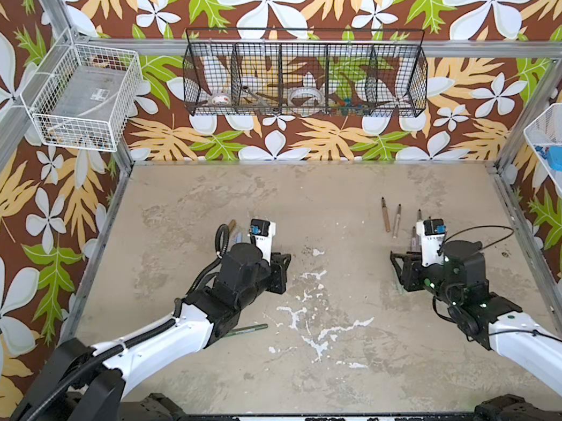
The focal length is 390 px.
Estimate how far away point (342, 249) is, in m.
1.036
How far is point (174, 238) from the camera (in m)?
1.052
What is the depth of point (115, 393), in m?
0.427
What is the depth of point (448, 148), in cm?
122.7
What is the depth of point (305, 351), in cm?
87.0
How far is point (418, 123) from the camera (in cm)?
115.2
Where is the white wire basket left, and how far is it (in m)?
(83, 96), 0.869 m
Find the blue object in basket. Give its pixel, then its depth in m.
(560, 158), 0.872 m
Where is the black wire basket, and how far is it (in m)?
(237, 72), 0.979 m
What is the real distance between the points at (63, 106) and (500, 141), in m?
1.186
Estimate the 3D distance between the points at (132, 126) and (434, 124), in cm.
88.9
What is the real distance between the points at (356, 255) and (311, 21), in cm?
58.2
